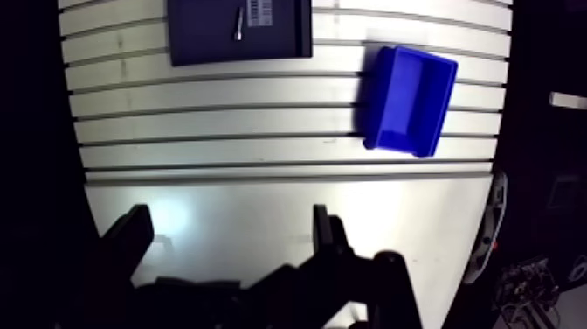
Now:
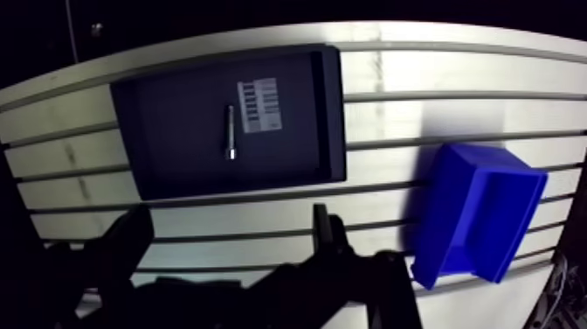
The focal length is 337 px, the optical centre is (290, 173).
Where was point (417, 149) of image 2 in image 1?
[363, 49]
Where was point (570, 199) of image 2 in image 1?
[499, 115]
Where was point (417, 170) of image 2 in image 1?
[363, 64]
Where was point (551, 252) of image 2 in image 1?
[490, 164]
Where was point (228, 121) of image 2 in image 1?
[239, 16]
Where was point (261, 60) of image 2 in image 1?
out of view
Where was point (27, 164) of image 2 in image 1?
[80, 50]
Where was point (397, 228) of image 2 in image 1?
[351, 110]
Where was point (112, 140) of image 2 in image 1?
[156, 30]
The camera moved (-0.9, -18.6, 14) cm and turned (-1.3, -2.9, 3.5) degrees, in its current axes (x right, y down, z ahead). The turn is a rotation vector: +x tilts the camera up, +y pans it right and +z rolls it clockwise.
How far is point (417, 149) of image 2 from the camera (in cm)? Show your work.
Same point in image 1: (363, 49)
Lens distortion: too large to triangulate
Estimated depth ~ 33.4 cm
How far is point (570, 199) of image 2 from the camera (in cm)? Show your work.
Same point in image 1: (499, 115)
Lens distortion: too large to triangulate
Estimated depth ~ 37.2 cm
